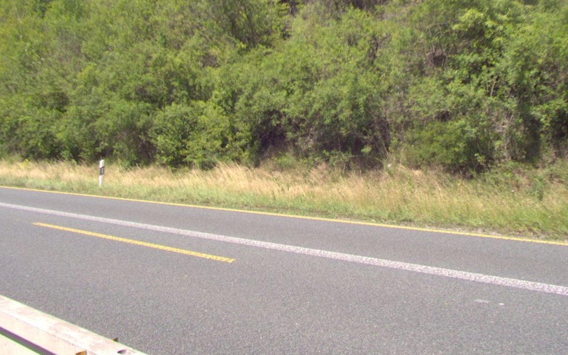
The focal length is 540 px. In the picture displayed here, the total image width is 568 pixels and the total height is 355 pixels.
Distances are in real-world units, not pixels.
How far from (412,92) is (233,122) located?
6668 millimetres

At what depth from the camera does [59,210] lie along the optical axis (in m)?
13.0

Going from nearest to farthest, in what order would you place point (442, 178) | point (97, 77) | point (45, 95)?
point (442, 178), point (97, 77), point (45, 95)

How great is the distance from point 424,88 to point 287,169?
4.82 metres

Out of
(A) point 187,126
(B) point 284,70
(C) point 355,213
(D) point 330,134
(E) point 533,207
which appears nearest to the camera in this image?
(E) point 533,207

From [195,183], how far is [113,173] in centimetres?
668

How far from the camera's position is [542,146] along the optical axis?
40.3ft

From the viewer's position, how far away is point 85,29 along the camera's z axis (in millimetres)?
30484

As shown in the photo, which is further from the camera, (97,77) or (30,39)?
(30,39)

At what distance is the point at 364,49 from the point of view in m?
16.6

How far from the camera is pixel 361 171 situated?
14.7 meters

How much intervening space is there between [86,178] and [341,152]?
31.4ft

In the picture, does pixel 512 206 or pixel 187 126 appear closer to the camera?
pixel 512 206

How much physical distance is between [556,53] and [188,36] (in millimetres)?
15260

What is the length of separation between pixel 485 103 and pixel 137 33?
56.2 ft

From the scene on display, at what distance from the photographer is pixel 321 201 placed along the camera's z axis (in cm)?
1218

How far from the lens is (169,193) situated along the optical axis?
50.2ft

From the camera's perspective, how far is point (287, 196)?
13.3 meters

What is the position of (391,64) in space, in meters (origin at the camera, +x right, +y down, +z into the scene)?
(2.89, -2.96, 14.49)

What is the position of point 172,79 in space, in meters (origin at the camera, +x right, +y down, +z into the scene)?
(-4.72, -4.03, 22.78)

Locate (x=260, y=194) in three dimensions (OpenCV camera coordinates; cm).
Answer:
(-58, 40, 1366)

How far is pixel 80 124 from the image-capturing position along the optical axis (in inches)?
926

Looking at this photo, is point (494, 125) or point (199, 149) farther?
point (199, 149)
